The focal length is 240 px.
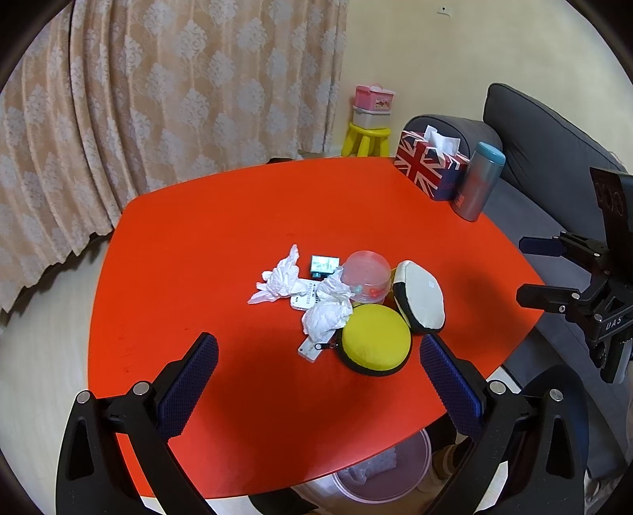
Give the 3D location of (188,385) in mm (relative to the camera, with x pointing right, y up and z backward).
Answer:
(-50, -44, -75)

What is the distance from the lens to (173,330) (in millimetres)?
229

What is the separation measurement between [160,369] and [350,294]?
8.49 inches

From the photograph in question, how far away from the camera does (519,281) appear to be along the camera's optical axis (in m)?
0.328

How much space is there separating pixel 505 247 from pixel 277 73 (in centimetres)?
118.5

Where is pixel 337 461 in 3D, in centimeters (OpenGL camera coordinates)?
(1.5, -16.8, -16.2)

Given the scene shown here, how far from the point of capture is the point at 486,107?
0.700 m

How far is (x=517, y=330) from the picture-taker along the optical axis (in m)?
0.261

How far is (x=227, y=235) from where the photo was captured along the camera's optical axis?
1.097 ft

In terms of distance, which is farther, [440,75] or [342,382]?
[440,75]

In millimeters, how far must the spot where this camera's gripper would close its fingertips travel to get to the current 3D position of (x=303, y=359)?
113

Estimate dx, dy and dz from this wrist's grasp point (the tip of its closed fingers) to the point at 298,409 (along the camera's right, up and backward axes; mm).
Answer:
(-19, -93, -64)

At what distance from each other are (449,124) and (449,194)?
236 mm

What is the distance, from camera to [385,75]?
116.3 centimetres

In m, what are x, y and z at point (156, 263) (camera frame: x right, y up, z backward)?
(-0.229, 0.007, -0.287)

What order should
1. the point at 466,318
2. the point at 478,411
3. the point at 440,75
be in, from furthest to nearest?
the point at 440,75
the point at 466,318
the point at 478,411

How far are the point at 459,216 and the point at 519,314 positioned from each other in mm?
235

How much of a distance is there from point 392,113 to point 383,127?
0.141 metres

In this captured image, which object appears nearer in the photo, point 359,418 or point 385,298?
point 359,418

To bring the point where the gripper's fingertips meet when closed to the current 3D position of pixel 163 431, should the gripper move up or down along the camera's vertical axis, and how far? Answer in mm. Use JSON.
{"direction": "down", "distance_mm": 18}

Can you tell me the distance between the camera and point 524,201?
2.210 ft

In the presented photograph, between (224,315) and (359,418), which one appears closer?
(359,418)

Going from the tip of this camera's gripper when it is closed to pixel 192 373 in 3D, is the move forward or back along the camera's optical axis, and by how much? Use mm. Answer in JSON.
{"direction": "back", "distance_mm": 51}

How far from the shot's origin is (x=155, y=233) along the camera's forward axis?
326 mm

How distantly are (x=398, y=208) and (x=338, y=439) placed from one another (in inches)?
14.82

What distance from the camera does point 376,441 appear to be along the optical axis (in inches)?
6.95

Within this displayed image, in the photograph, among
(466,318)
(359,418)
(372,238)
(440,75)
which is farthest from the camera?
(440,75)
